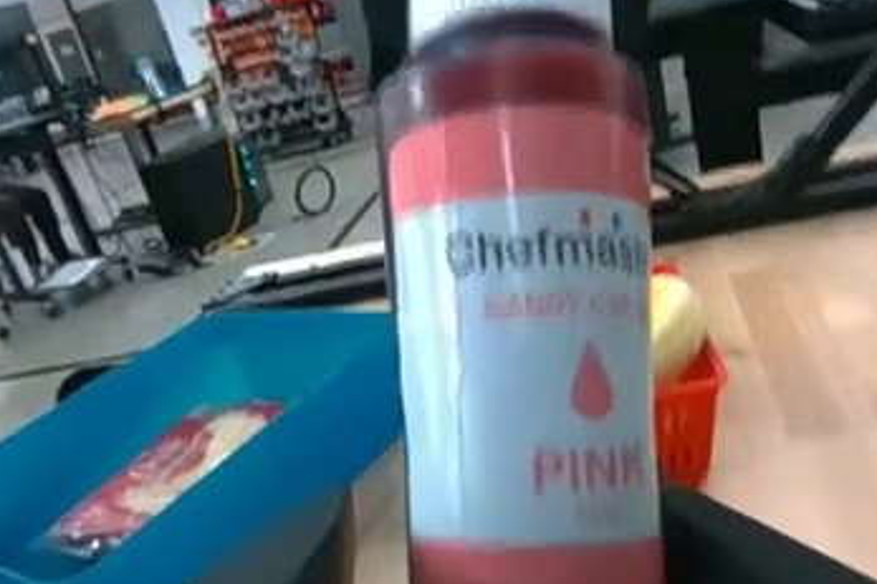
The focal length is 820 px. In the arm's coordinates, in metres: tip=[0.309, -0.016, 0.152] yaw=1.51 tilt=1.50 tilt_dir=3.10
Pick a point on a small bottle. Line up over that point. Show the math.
Small bottle: at (511, 99)
Going straight down, the gripper lands at: (507, 514)
Error right in the image ≈ 0.011 m
Error up in the image ≈ -0.001 m
Image right, in the arm's axes = (cos(yaw), sin(yaw)) = (cos(1.51), sin(1.51)) = (0.061, 0.998)
Image up, in the arm's axes = (-sin(yaw), cos(yaw)) = (-0.998, 0.061)
Move = error right × image right + error up × image up = 0.011 × (0.061, 0.998) + (-0.001) × (-0.998, 0.061) = (0.002, 0.011) m
New position = tip + move = (0.309, -0.016) + (0.002, 0.011) = (0.311, -0.005) m
Length of the move = √(0.002² + 0.011²) = 0.011 m
Lined up to begin with (within 0.02 m)? 0.011 < 0.02, so yes
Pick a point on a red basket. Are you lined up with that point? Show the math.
Red basket: at (686, 398)
Going straight down, the gripper lands at: (507, 514)
Error right in the image ≈ 0.073 m
Error up in the image ≈ 0.232 m
Image right, in the arm's axes = (cos(yaw), sin(yaw)) = (cos(1.51), sin(1.51)) = (0.061, 0.998)
Image up, in the arm's axes = (-sin(yaw), cos(yaw)) = (-0.998, 0.061)
Move = error right × image right + error up × image up = 0.073 × (0.061, 0.998) + 0.232 × (-0.998, 0.061) = (-0.227, 0.087) m
New position = tip + move = (0.309, -0.016) + (-0.227, 0.087) = (0.082, 0.071) m
Length of the move = √((-0.227)² + 0.087²) = 0.243 m
Lined up (within 0.02 m)? 0.243 ≥ 0.02, so no
